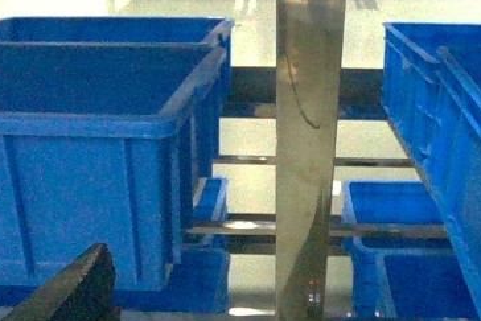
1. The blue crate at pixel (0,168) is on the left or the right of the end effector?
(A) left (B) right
A
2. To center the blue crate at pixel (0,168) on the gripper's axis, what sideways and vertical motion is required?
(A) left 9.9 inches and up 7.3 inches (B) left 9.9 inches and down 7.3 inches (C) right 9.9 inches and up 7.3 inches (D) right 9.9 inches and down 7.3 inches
B
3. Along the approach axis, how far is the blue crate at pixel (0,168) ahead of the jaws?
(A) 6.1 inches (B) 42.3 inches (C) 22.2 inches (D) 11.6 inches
D
